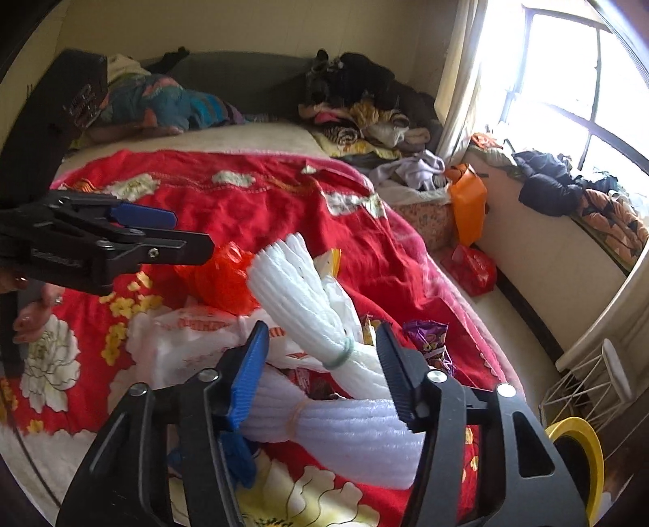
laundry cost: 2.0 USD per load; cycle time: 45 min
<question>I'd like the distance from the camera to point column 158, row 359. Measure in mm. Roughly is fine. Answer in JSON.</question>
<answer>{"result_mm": 110}</answer>
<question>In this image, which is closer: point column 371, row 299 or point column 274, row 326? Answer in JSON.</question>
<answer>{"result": "point column 274, row 326"}</answer>
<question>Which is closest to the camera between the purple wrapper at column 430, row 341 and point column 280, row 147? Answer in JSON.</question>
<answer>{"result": "purple wrapper at column 430, row 341"}</answer>
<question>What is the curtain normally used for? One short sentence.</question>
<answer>It is used to block light and give privacy at a window.</answer>
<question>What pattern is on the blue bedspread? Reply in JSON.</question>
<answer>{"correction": "The bedspread is mainly red, not blue.", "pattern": "floral"}</answer>
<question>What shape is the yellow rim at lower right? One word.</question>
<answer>Round</answer>
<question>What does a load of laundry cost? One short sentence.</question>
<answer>A load of laundry costs 2.0 USD.</answer>
